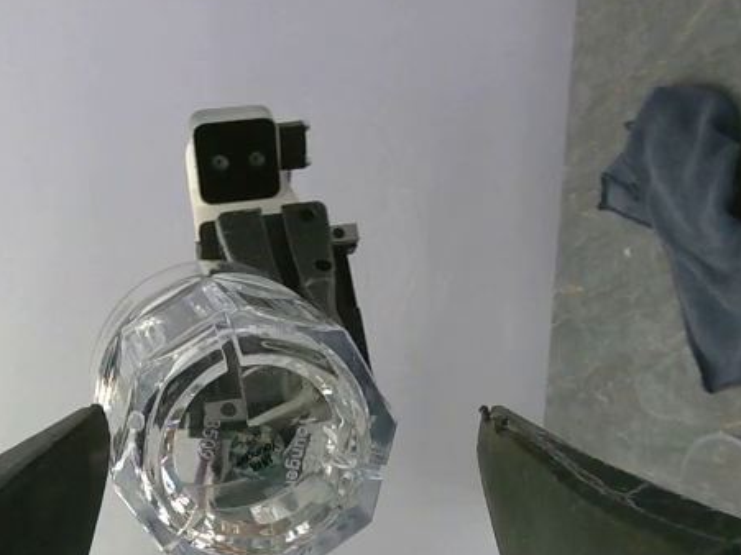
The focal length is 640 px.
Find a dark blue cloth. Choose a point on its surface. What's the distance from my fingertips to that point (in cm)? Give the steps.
Where the fingertips would meet: pixel (290, 424), depth ~ 14.9 cm
Dark blue cloth: pixel (672, 178), depth ~ 46.9 cm
Forward = object depth - fingertip depth = 46.9 - 14.9 = 32.0 cm
Right of the fingertips ~ 27.8 cm
Down from the fingertips ~ -14.5 cm
Distance = sqrt(forward**2 + right**2 + down**2) = sqrt(32.0**2 + 27.8**2 + (-14.5)**2) = 44.8 cm
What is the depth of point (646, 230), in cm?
56.1
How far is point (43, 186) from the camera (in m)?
0.753
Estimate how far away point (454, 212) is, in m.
0.798
